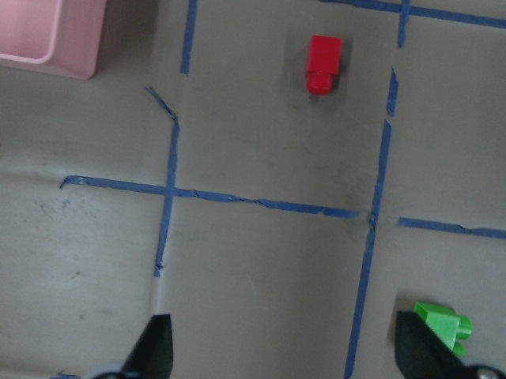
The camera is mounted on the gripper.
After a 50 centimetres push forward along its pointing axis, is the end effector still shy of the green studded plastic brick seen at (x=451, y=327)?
No.

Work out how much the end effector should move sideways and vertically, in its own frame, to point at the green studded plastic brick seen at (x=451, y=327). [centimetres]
20.2 centimetres to the right, then 11.9 centimetres down.

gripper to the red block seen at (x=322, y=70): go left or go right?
Right.

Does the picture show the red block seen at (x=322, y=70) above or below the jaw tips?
Above.

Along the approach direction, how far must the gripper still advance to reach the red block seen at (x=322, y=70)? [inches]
About 9.6 inches.

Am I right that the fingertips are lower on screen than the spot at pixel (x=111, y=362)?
No.

